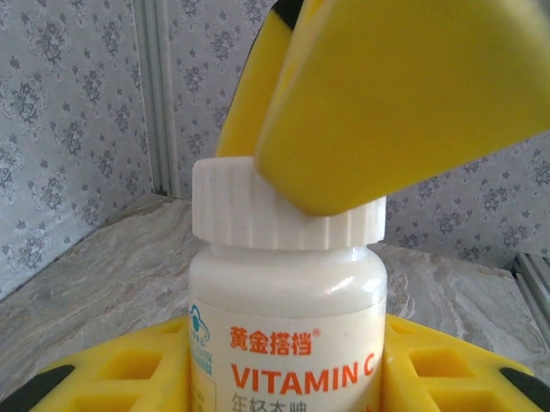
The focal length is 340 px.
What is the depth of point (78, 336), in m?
0.40
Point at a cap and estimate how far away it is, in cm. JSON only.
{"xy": [239, 212], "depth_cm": 6.1}
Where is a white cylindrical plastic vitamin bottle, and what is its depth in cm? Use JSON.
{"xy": [287, 283], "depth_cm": 6.1}
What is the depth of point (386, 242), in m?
0.70
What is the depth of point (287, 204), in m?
0.06
